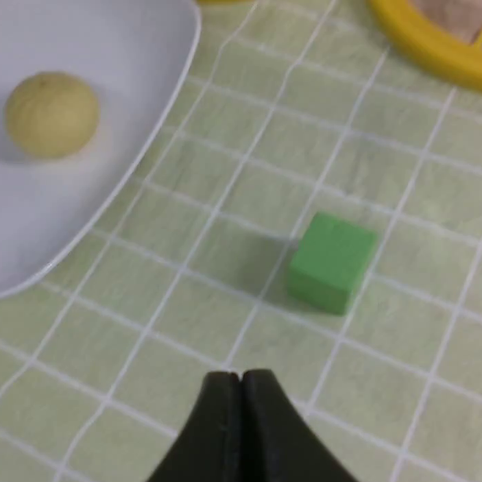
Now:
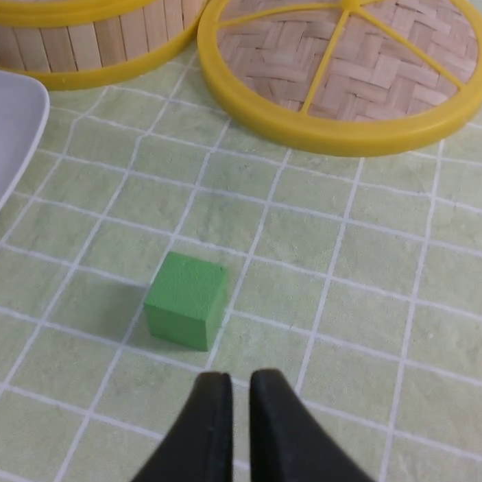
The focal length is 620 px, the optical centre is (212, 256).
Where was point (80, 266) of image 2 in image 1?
[221, 212]
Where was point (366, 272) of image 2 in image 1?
out of view
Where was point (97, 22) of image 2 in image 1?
out of view
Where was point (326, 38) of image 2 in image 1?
out of view
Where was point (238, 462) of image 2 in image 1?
[367, 432]
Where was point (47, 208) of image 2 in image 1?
[191, 145]
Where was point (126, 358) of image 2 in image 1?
[262, 316]
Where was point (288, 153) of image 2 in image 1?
[452, 93]
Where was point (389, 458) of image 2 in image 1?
out of view
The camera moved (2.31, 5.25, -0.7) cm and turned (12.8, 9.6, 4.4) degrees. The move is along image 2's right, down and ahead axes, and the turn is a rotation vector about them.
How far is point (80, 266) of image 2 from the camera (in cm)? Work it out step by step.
Same point in image 1: (221, 212)
Lens distortion: small
Corrected for the turn = (221, 212) rotated by (-12.8, -9.6, -4.4) degrees = (118, 355)
Parallax in y = 355 − 266 = 89 px
Pixels from centre = 355 − 256 = 99 px
Depth = (focal length × move down − pixels from centre × move ahead) / parallax = (620 × 5.25 − 99 × (-0.7)) / 89 = (3255 − (-69.3)) / 89 = 3324.3 / 89 = 37.4 cm
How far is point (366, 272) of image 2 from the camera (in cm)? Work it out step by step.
Same point in image 1: out of view, so can't triangulate
Depth ≈ 37.1 cm
